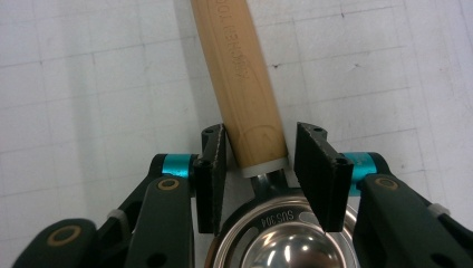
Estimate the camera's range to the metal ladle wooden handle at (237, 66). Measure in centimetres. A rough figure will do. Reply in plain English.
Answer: 9 cm from the camera.
